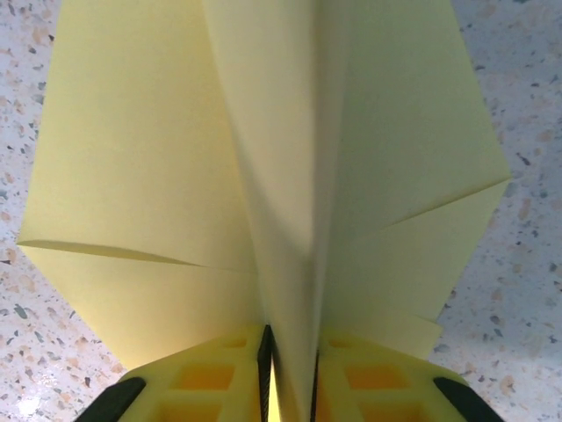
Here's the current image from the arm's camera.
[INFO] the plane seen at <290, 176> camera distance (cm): 8
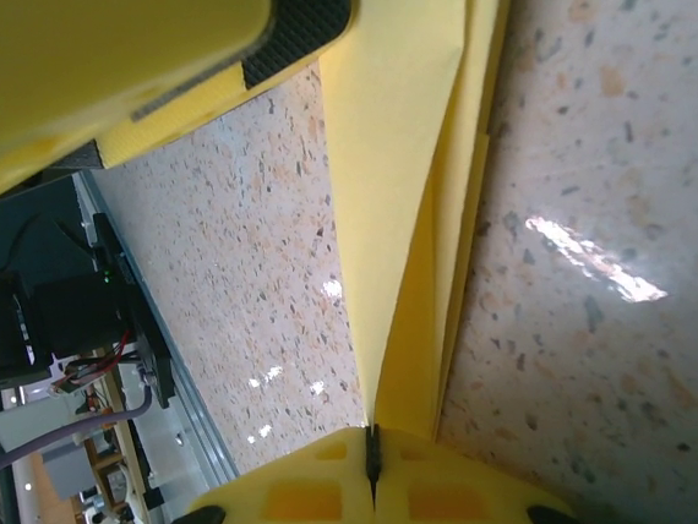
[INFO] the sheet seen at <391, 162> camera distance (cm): 7
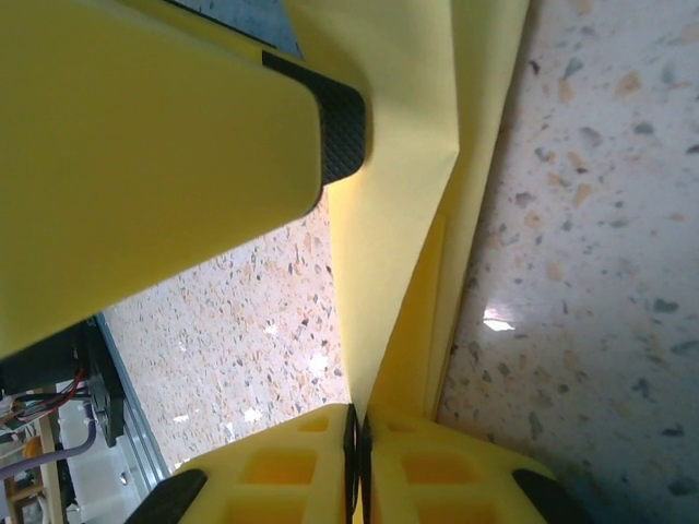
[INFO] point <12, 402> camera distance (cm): 34
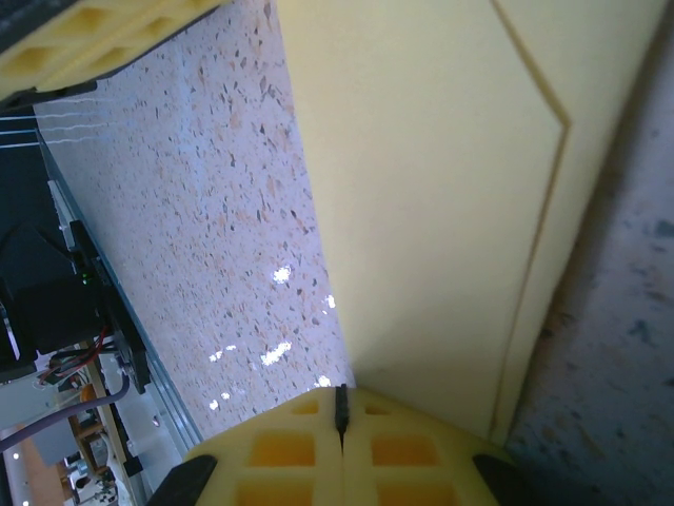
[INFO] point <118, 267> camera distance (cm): 32
